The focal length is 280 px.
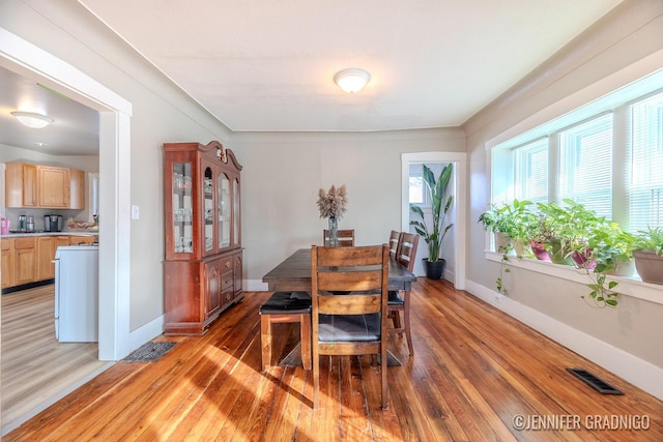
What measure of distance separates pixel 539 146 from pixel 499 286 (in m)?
1.62

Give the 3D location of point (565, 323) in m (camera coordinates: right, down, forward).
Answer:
(2.05, 0.90, 2.46)

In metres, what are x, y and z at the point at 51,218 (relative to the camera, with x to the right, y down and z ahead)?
(-5.27, -0.04, 5.28)

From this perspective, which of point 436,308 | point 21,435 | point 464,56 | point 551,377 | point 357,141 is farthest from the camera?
point 357,141

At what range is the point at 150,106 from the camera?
2660 millimetres

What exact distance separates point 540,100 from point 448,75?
0.94 m

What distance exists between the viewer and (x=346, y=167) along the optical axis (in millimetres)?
4441

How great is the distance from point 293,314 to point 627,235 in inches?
94.3

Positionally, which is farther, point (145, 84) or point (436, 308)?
point (436, 308)

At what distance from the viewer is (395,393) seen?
181 cm

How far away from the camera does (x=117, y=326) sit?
7.38 feet

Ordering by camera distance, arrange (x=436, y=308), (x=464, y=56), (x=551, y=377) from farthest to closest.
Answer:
(x=436, y=308) > (x=464, y=56) > (x=551, y=377)

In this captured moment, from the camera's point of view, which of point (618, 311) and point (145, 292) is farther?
point (145, 292)

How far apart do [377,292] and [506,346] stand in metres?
1.24

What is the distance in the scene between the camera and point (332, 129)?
13.9ft

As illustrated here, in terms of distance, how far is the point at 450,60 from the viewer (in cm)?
241

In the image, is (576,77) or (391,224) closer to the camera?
(576,77)

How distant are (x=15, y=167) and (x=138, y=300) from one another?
440 cm

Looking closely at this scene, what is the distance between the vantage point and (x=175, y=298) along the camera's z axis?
278cm

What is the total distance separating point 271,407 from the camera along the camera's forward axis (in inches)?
66.8

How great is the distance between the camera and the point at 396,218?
4430 mm

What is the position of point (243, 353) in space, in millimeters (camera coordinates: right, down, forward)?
(-739, 1119, 2371)

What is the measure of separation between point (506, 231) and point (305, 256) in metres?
2.20
